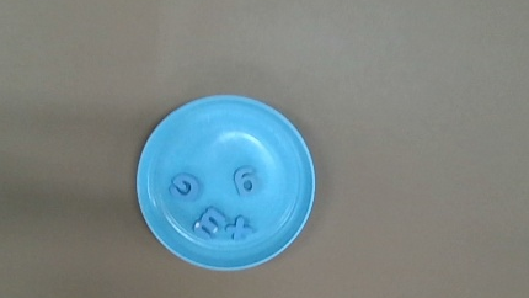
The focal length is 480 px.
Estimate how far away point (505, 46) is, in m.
0.53
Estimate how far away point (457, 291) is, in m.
0.59
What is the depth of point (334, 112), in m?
0.54
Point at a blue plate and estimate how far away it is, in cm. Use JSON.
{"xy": [225, 171], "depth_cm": 54.4}
